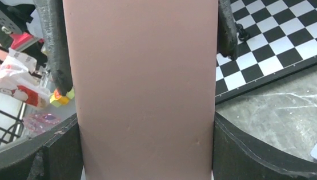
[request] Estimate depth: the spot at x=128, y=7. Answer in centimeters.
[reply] Somewhere near 10.7 cm.
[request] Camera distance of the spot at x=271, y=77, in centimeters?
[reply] Around 45.6 cm.
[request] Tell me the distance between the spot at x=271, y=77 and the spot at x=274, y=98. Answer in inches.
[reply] The distance is about 1.5 in.
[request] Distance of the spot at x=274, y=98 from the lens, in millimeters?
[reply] Maybe 454 mm.
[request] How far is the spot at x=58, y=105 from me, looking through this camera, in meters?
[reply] Estimated at 0.809 m.
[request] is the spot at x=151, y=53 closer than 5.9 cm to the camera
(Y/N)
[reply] N
